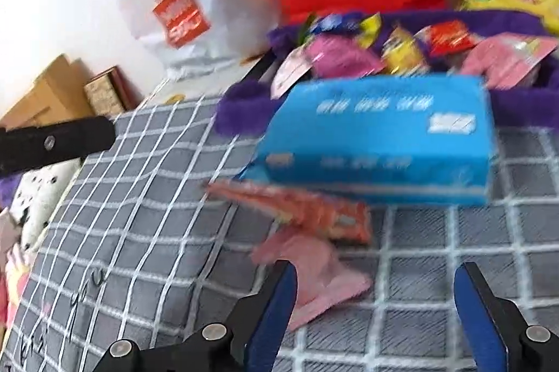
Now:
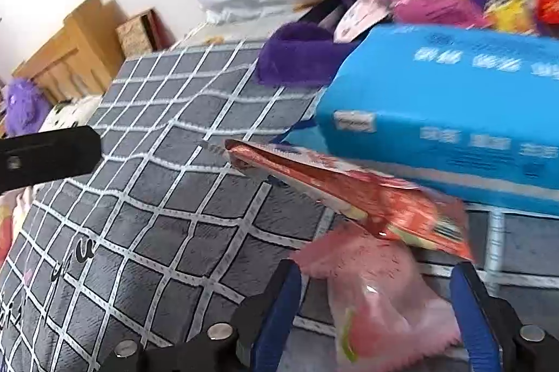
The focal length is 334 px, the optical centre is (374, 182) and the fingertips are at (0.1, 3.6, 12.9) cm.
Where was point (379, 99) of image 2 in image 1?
[294, 142]
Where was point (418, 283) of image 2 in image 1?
[334, 262]
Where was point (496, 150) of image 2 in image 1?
[369, 166]
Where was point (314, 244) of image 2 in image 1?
[265, 245]
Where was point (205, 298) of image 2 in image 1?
[196, 292]
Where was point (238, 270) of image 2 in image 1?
[219, 269]
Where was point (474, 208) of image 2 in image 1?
[375, 207]
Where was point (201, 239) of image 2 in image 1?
[189, 255]
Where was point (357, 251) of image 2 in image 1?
[290, 245]
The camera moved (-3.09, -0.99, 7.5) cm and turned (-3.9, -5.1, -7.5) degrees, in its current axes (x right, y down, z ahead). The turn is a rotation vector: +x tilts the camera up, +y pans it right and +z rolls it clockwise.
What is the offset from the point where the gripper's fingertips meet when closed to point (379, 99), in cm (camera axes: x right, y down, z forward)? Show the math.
Same point in image 1: (294, 142)
Lens distortion: small
Corrected for the turn = (294, 142) rotated by (3.9, 5.1, 7.5) degrees = (331, 111)
Parallax in x = 331 - 379 = -48 px
Pixels from centre = 331 - 374 = -43 px
Depth = (focal length * move right - pixels from centre * move ahead) / parallax = (334 * (-3.09) - (-43) * 7.5) / (-48) = (-1032.06 - (-322.5)) / (-48) = -709.56 / (-48) = 14.8 cm
Right of the camera = (x - centre x) * depth / focal length = (379 - 374) * 14.8 / 334 = 0.2 cm
Down from the camera = (y - centre y) * depth / focal length = (99 - 182) * 14.8 / 334 = -3.7 cm
Offset = (right, down, depth) - fingertips = (0.2, -3.7, 14.8) - (0.1, 3.6, 12.9) = (0.1, -7.3, 1.9) cm
Would the fingertips close on that exact spot? no
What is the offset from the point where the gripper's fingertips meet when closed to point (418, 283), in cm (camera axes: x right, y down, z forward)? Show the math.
Same point in image 1: (334, 262)
Lens distortion: small
Corrected for the turn = (334, 262) rotated by (3.9, 5.1, 7.5) degrees = (356, 234)
Parallax in x = 356 - 418 = -62 px
Pixels from centre = 356 - 374 = -18 px
Depth = (focal length * move right - pixels from centre * move ahead) / parallax = (334 * (-3.09) - (-18) * 7.5) / (-62) = (-1032.06 - (-135)) / (-62) = -897.06 / (-62) = 14.5 cm
Right of the camera ≈ 2.0 cm
Down from the camera ≈ 4.5 cm
Offset = (right, down, depth) - fingertips = (2.0, 4.5, 14.5) - (0.1, 3.6, 12.9) = (1.9, 0.9, 1.6) cm
Would the fingertips close on that exact spot? maybe
